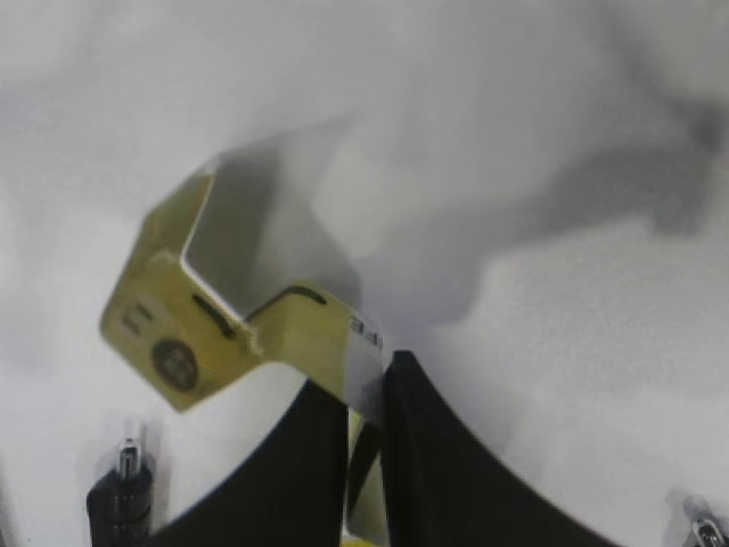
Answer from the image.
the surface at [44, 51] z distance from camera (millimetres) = 115
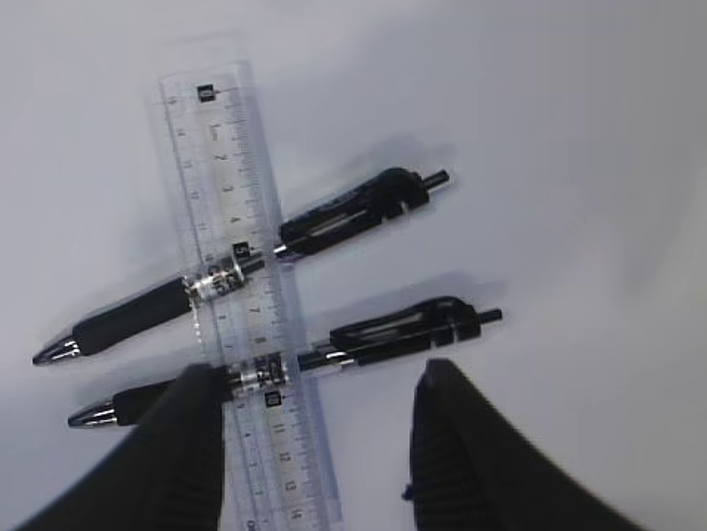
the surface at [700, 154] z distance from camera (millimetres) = 257
